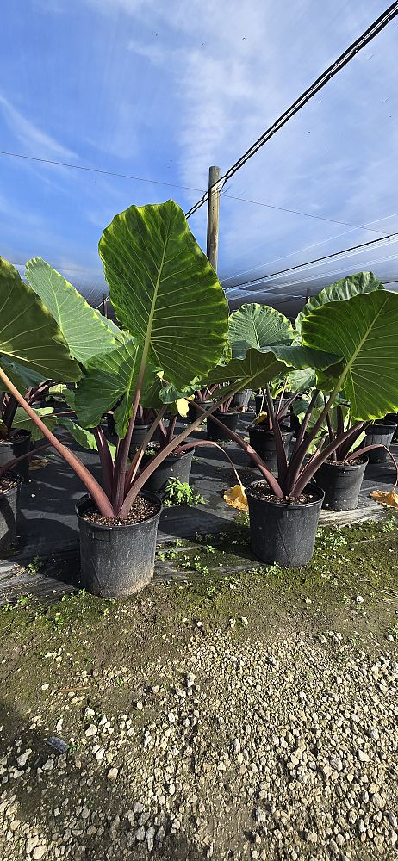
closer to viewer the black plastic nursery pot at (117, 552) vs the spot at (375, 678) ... spot at (375, 678)
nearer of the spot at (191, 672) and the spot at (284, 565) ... spot at (191, 672)
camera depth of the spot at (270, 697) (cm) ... 117
